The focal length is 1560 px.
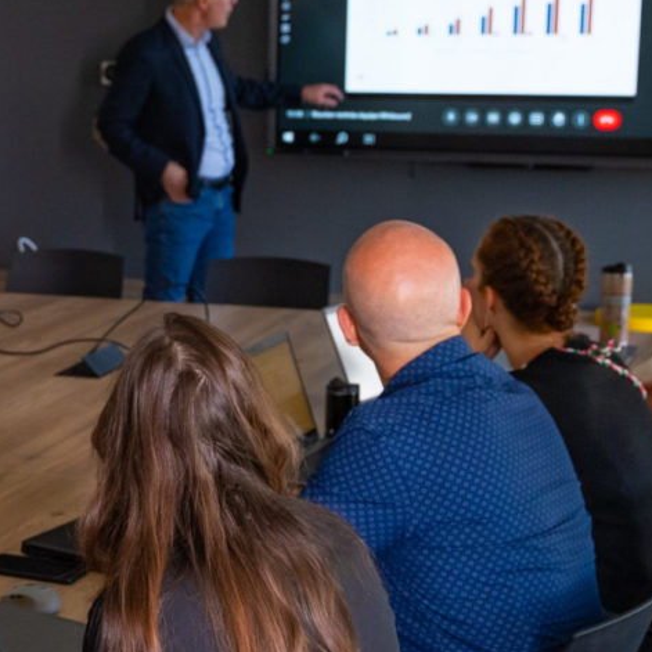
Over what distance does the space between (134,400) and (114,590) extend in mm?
229

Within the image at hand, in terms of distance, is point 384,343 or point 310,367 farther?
point 310,367

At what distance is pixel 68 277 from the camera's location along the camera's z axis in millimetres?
5245

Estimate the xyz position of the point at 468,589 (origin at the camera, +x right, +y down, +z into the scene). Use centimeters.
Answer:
(20, 38, 226)

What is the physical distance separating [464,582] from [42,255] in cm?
323

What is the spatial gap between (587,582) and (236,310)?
2.54 meters

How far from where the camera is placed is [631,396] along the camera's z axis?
8.83 ft

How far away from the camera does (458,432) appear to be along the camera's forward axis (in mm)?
2211

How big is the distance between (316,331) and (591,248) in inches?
76.4

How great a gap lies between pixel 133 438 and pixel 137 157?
13.3 ft

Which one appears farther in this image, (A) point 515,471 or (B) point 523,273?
(B) point 523,273

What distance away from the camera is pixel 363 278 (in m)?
2.39

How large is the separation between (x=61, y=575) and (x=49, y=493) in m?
0.45

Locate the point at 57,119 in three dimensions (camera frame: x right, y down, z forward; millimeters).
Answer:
(-1177, -904, 6801)

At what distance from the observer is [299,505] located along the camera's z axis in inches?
72.9

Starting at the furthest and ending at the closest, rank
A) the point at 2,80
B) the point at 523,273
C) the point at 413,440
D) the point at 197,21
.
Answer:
the point at 2,80 > the point at 197,21 > the point at 523,273 > the point at 413,440

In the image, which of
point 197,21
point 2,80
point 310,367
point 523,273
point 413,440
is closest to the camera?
point 413,440

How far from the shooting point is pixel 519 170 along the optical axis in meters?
6.07

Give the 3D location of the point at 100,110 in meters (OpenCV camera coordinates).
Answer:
(-0.87, -0.83, 5.97)

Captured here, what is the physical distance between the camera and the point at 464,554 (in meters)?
2.24

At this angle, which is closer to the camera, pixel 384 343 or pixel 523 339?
pixel 384 343

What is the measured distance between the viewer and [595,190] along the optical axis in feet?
19.7

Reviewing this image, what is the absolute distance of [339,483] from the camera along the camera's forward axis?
7.26 ft
